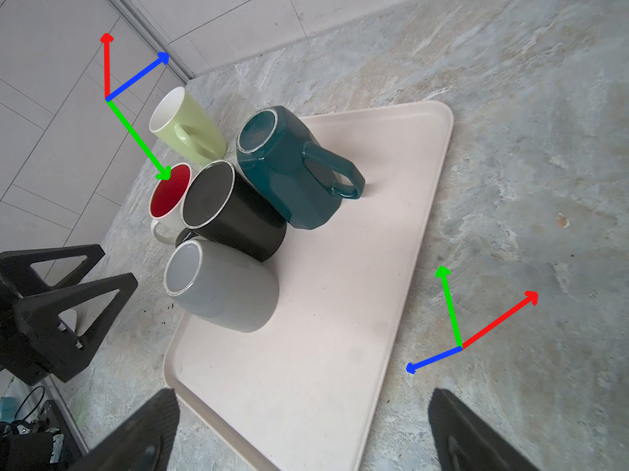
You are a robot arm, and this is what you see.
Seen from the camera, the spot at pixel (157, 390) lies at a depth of 13.4 inches.
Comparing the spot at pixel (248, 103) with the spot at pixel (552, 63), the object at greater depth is the spot at pixel (248, 103).
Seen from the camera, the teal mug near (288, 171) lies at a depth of 10.2 inches.
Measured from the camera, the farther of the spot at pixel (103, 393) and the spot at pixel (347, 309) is the spot at pixel (103, 393).
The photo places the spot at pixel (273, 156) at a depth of 9.7 inches.
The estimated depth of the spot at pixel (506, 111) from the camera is 10.9 inches.
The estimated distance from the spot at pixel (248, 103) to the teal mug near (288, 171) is 14.0 inches.
